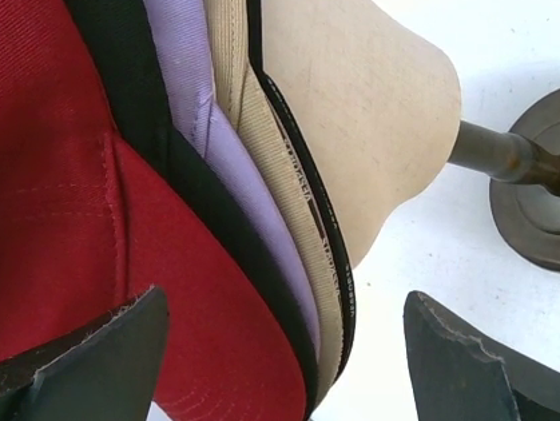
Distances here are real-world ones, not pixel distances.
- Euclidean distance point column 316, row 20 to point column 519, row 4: 36.7 cm
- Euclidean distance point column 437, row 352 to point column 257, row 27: 12.7 cm
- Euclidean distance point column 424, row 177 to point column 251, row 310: 15.3 cm
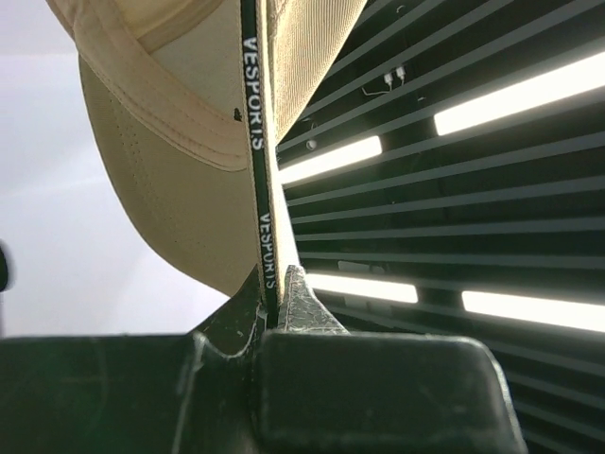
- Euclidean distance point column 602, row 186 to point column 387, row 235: 110.5 cm
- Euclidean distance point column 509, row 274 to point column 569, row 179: 50.6 cm
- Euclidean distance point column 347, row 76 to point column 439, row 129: 75.1 cm
